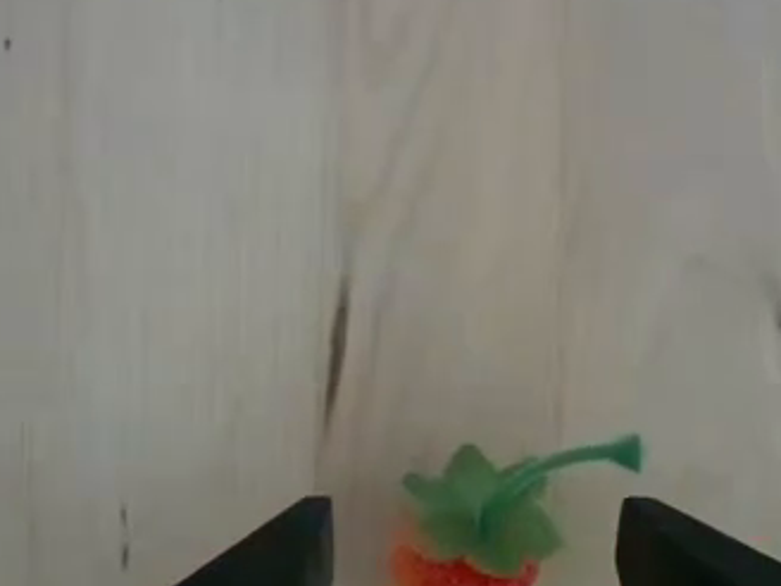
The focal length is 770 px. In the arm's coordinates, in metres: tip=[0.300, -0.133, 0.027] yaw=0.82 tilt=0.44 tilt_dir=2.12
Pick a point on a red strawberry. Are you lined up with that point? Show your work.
Red strawberry: pixel (467, 556)
Going straight down, the gripper lands at: (421, 519)
Error right in the image ≈ 0.008 m
Error up in the image ≈ -0.007 m
Image right, in the arm's axes = (cos(yaw), sin(yaw)) = (cos(0.82), sin(0.82)) = (0.682, 0.731)
Image up, in the arm's axes = (-sin(yaw), cos(yaw)) = (-0.731, 0.682)
Move = error right × image right + error up × image up = 0.008 × (0.682, 0.731) + (-0.007) × (-0.731, 0.682) = (0.011, 0.001) m
Goal = tip + move = (0.300, -0.133) + (0.011, 0.001) = (0.311, -0.132) m
Distance to move = √(0.011² + 0.001²) = 0.011 m
Lined up (within 0.02 m)? 0.011 < 0.02, so yes
